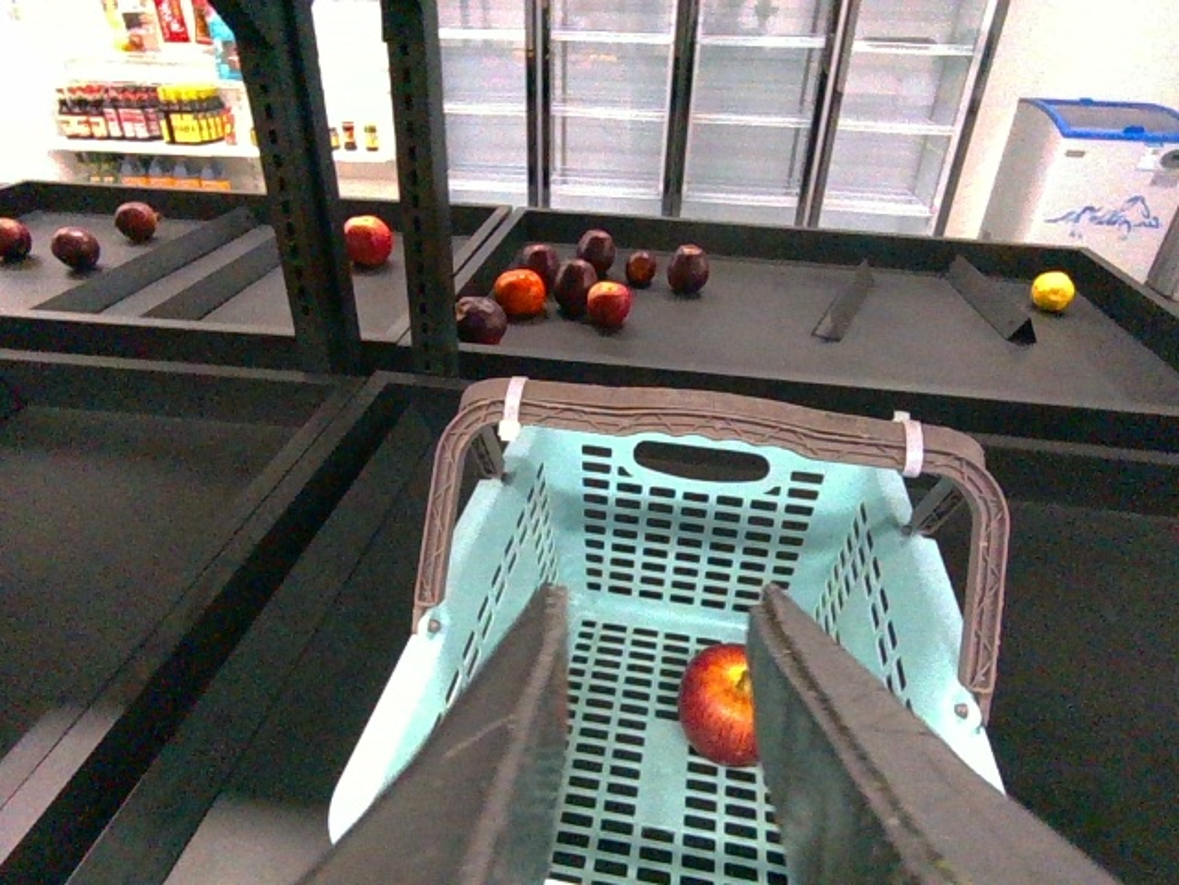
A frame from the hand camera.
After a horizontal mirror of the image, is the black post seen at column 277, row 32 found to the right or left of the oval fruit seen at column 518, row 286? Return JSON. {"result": "right"}
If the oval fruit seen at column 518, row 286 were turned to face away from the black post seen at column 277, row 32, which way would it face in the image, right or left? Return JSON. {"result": "right"}
